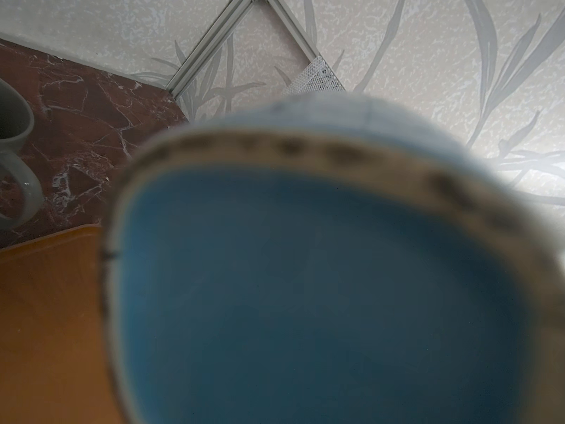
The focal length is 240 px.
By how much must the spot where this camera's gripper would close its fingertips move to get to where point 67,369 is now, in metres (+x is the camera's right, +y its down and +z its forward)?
(-0.198, 0.086, 0.125)

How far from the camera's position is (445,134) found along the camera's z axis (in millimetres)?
594

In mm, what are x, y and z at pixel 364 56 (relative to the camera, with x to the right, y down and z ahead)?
(210, -368, 604)

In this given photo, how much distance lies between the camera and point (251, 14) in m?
0.637

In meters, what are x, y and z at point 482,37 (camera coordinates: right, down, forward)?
(0.451, -0.369, 0.539)

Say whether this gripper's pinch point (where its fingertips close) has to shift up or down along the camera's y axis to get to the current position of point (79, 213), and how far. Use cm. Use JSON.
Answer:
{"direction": "up", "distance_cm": 4.9}

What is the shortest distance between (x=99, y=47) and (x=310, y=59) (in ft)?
1.564

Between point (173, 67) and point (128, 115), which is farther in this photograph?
point (173, 67)

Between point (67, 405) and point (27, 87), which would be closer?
point (67, 405)

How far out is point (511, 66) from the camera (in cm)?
54.0

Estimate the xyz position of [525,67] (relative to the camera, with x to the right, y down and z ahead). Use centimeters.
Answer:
(54.3, -30.2, 53.4)

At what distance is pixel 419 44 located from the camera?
1.872 feet

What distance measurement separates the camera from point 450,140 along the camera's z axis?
1.930 ft

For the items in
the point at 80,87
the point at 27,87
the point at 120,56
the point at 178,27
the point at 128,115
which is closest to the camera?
the point at 27,87

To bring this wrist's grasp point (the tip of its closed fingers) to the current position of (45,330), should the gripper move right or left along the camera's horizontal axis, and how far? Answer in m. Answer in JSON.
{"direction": "left", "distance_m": 0.221}

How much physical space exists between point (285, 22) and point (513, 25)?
1.678ft

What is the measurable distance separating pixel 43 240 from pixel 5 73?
0.254 metres

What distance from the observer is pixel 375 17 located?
57.8cm

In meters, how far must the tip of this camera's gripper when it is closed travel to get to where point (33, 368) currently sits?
0.251

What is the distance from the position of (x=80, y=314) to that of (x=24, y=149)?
20.9 cm

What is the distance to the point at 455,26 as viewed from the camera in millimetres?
547

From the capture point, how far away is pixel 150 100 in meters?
0.577

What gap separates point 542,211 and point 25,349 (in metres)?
0.951

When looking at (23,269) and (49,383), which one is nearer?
(49,383)

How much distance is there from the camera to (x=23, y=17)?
0.377 meters

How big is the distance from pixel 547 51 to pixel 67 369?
950 mm

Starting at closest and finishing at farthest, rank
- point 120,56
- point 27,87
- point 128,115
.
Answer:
point 27,87 < point 128,115 < point 120,56
